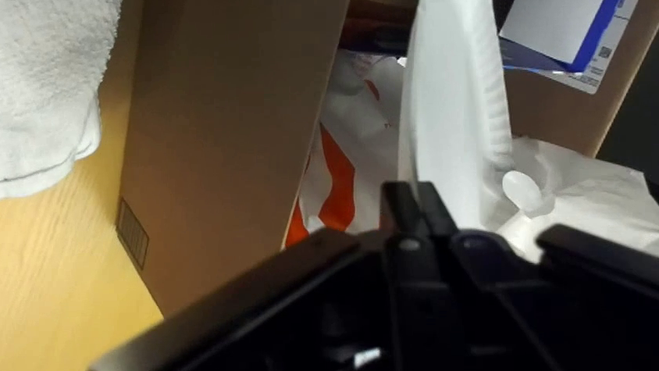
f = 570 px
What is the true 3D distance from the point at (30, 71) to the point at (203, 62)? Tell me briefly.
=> About 0.14 meters apart.
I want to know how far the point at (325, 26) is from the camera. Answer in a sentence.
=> The camera is 0.31 meters from the point at (325, 26).
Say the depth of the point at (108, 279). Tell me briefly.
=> Roughly 0.61 meters.
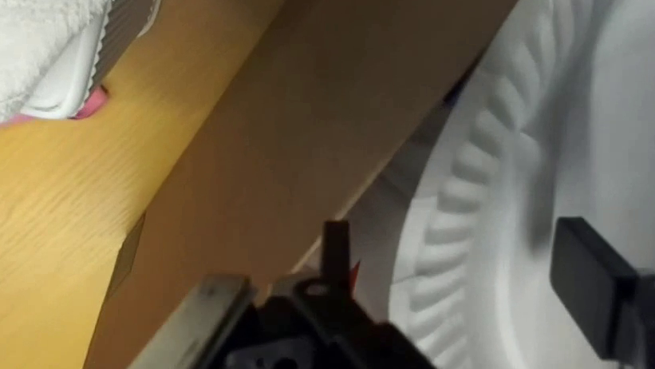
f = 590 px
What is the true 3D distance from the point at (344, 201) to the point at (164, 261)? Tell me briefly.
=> About 0.19 meters apart.
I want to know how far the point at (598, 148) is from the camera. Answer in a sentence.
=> The camera is 0.18 meters from the point at (598, 148).
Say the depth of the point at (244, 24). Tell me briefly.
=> Roughly 0.42 meters.
